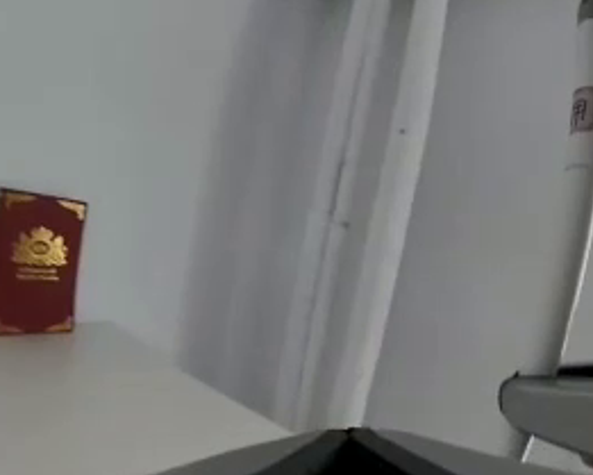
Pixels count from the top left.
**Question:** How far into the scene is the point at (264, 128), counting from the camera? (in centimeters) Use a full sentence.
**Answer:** Along the camera's viewing axis, the point at (264, 128) is 106.3 centimeters out.

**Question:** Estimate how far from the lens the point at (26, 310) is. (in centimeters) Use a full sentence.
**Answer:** The camera sees the point at (26, 310) at a depth of 57.4 centimeters.

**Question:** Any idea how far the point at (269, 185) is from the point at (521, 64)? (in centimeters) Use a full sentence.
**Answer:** Between the point at (269, 185) and the point at (521, 64), the distance is 83.6 centimeters.

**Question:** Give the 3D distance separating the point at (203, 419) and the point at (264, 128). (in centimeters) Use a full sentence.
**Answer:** The segment joining the point at (203, 419) and the point at (264, 128) has a length of 86.3 centimeters.

